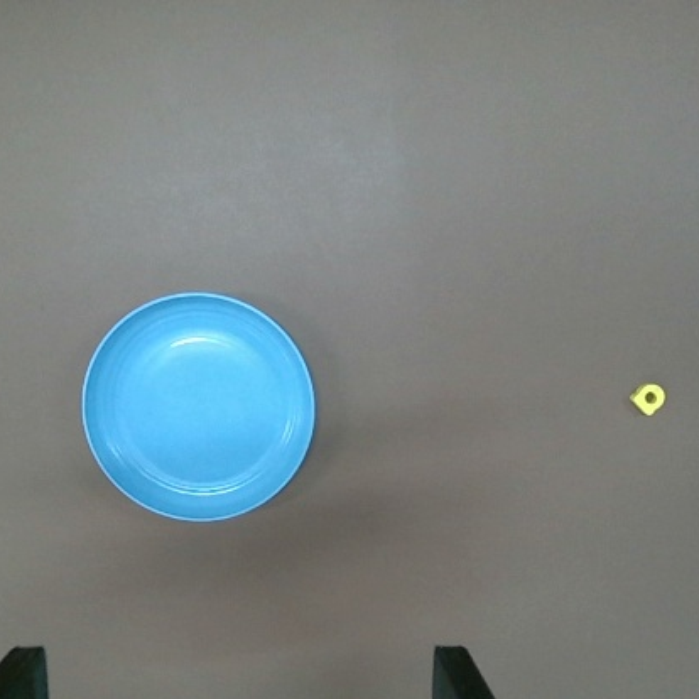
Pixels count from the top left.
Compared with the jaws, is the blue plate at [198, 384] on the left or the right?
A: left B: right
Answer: A
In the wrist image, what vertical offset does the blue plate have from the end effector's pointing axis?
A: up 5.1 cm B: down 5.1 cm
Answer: A
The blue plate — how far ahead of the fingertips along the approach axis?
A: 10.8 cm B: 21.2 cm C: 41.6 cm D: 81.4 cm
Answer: C
